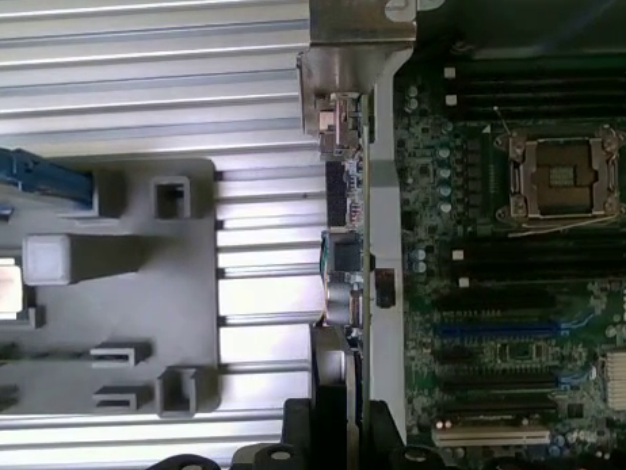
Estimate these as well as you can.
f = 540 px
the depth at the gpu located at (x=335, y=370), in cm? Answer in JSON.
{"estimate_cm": 14.9}
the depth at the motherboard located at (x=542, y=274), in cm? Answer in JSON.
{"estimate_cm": 41.1}
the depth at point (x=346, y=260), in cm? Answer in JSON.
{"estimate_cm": 16.2}
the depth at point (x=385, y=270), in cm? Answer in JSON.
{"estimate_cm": 26.4}
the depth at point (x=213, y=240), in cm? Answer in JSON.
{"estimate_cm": 43.1}
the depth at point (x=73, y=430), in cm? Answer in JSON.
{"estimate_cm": 43.5}
